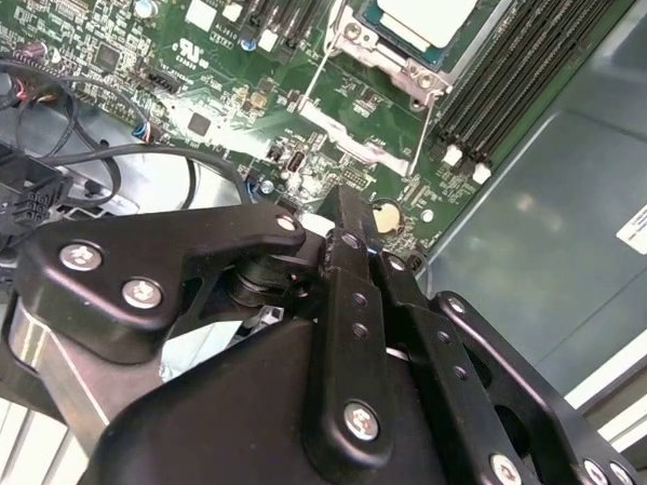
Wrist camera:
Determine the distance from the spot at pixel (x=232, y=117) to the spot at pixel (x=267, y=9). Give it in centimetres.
6.1cm
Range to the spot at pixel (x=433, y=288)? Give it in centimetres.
26.1cm
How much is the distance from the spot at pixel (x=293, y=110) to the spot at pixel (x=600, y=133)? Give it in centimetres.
15.4cm
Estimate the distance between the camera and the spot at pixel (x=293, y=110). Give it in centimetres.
24.3cm
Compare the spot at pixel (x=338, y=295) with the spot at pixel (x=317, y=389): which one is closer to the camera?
the spot at pixel (x=317, y=389)
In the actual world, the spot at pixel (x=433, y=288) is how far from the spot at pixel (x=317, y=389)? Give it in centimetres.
20.5cm
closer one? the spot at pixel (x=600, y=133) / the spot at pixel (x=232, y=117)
the spot at pixel (x=600, y=133)
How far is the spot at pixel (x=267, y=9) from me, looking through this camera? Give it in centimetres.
21.4cm
